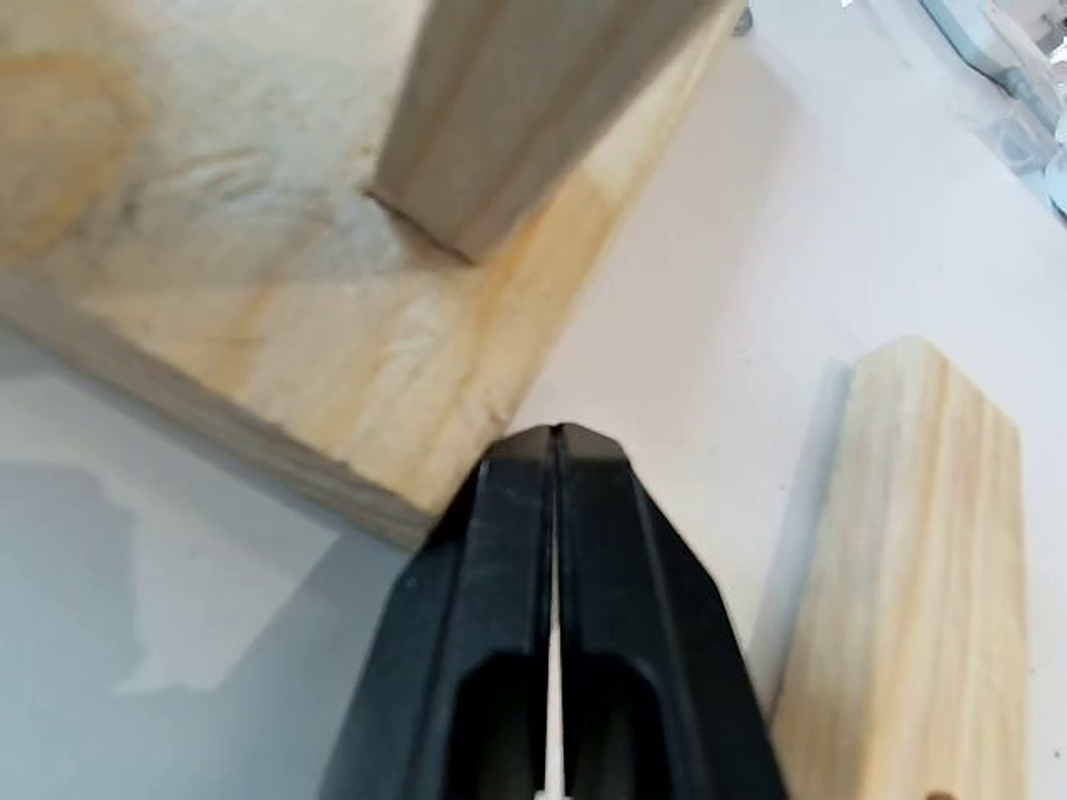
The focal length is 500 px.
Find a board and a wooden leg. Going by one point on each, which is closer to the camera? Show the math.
Board: pixel (902, 704), depth ≈ 9.1 cm
Wooden leg: pixel (546, 100), depth ≈ 6.0 cm
Compare the depths: 6.0 < 9.1
Answer: wooden leg
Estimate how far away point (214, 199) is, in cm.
7.2
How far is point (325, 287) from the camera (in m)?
0.075
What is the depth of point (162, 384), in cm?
7.0
